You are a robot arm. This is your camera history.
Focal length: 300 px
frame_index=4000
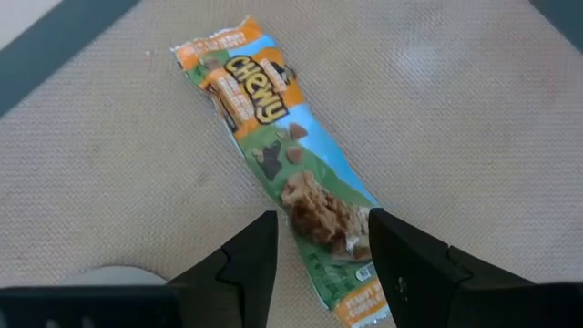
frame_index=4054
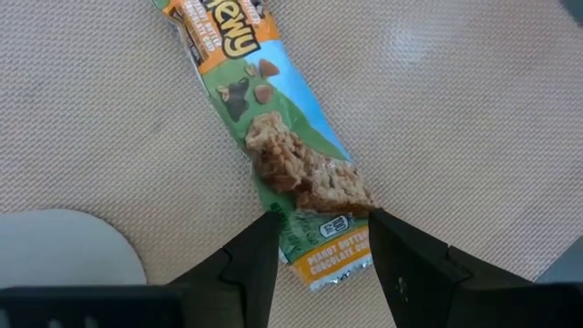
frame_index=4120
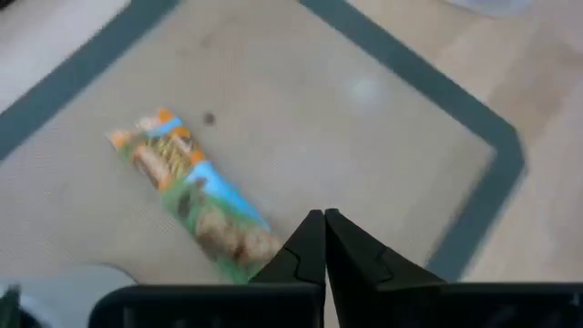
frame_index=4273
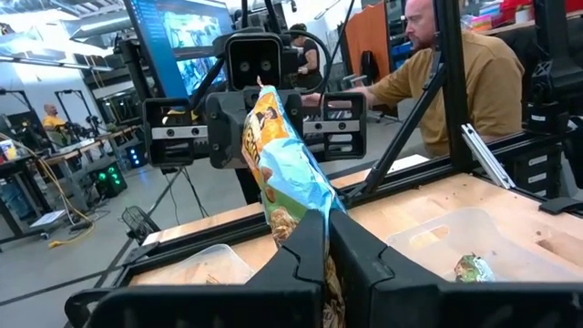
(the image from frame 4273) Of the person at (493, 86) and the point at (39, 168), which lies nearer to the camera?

That would be the person at (493, 86).

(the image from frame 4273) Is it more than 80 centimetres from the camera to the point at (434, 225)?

No

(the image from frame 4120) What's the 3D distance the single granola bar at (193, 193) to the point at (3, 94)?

Around 14.6 centimetres, point to point.

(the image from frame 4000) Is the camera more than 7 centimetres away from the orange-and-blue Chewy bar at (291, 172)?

Yes

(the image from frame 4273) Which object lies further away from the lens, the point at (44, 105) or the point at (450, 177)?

The point at (44, 105), it's more distant.

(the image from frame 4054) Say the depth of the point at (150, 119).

The depth is 12.4 centimetres.

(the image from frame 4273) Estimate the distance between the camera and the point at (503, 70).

About 76.2 centimetres.

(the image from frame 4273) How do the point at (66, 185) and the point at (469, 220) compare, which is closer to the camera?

Should be the point at (469, 220).

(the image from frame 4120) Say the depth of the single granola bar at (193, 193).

It's roughly 16.7 centimetres from the lens.

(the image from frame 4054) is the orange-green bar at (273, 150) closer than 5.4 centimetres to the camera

No

